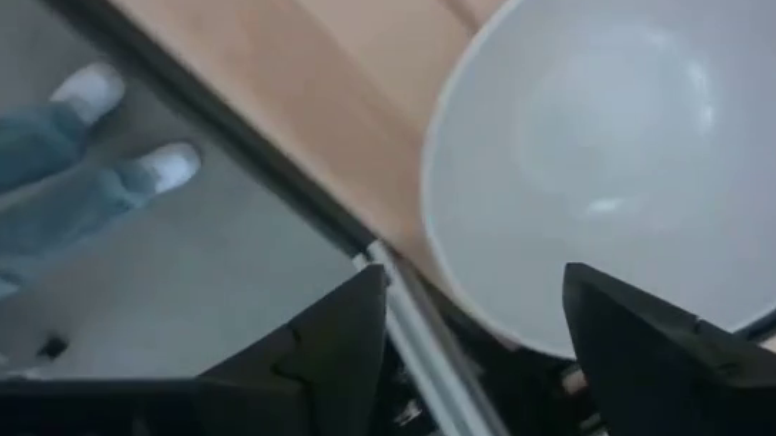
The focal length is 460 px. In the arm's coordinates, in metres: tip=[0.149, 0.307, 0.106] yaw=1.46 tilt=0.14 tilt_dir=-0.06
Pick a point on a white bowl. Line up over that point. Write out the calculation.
White bowl: pixel (655, 148)
Where the gripper would land: (460, 178)
Gap right in the image ≈ 0.083 m
Gap up in the image ≈ -0.003 m
Image right, in the arm's axes = (cos(yaw), sin(yaw)) = (cos(1.46), sin(1.46)) = (0.111, 0.994)
Image up, in the arm's axes = (-sin(yaw), cos(yaw)) = (-0.994, 0.111)
Move = gap right · image right + gap up · image up = 0.083 · (0.111, 0.994) + (-0.003) · (-0.994, 0.111) = (0.012, 0.082) m
New position = tip + move = (0.149, 0.307) + (0.012, 0.082) = (0.161, 0.389) m
Length of the move = √(0.012² + 0.082²) = 0.083 m
Lined up already (within 0.02 m)? 0.083 ≥ 0.02, so no
